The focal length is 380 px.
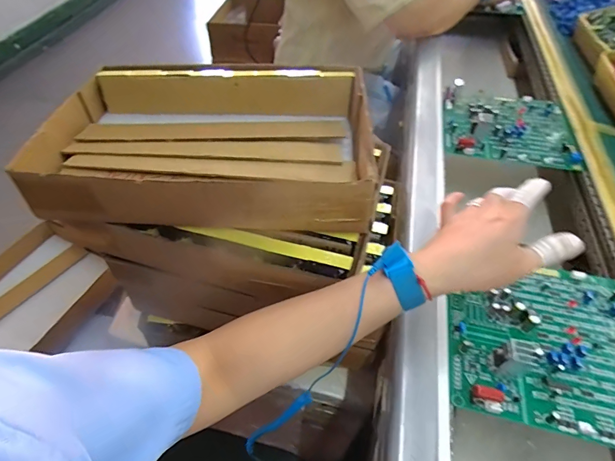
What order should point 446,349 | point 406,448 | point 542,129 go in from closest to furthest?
point 406,448
point 446,349
point 542,129

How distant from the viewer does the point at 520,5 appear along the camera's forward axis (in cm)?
97.7

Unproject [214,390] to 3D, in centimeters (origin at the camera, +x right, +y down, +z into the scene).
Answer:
(-7.8, 13.3, 30.7)

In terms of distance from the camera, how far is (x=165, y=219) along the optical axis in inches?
15.29

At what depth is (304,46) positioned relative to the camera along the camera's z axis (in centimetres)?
100.9

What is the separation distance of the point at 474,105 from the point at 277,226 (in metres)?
0.471

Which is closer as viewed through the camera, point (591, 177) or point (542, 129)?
point (591, 177)

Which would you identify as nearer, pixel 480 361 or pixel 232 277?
pixel 480 361

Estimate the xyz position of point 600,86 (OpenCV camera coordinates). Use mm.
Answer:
(472, -234, 665)

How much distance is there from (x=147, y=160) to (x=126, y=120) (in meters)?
0.109

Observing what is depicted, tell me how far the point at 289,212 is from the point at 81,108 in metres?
0.343

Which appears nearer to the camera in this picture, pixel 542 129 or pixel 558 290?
pixel 558 290

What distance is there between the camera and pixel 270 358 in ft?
1.066

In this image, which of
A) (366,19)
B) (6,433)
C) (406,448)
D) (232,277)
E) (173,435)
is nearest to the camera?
(6,433)

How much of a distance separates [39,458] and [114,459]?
79 mm

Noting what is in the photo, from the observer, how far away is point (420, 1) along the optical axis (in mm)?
803

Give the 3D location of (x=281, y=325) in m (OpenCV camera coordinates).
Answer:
(-0.024, 0.082, 0.326)

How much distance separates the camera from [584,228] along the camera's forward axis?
53.7 centimetres

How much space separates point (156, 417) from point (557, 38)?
0.988 m

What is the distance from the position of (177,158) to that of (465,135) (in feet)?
1.445

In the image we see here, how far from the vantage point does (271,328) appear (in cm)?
32.4

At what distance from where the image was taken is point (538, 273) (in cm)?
45.1

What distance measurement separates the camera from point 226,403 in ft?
1.054
